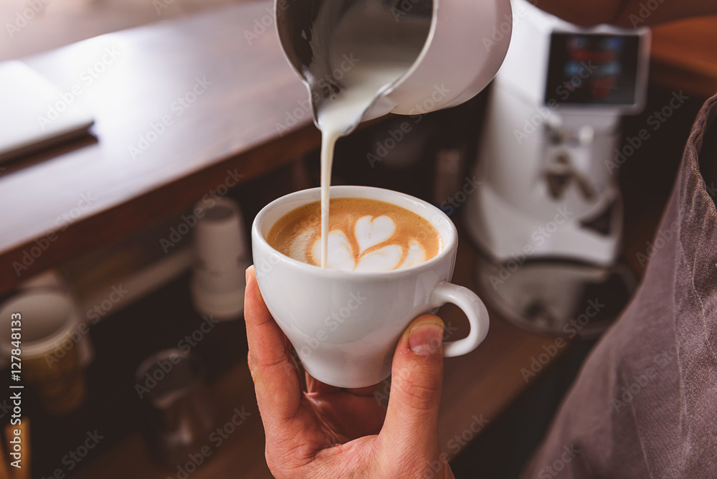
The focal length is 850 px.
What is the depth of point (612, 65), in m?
0.800
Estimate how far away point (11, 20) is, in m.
0.916
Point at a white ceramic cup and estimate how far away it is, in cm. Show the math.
Position in the image: (357, 300)
Endpoints: (258, 281), (486, 313)
Size in pixels = sqrt((486 - 258)^2 + (313 - 281)^2) = 230 px
Physical size: about 12.3 cm
Depth = focal length * physical size / size in pixels = 850 * 12.3 / 230 = 45.5 cm
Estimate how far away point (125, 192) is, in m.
0.575
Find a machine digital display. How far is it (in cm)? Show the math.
Position in the image: (593, 69)
Endpoints: (548, 72), (637, 67)
Size in pixels = sqrt((637 - 548)^2 + (72 - 67)^2) = 89 px
Physical size: about 8.4 cm
Depth = focal length * physical size / size in pixels = 850 * 8.4 / 89 = 80.2 cm
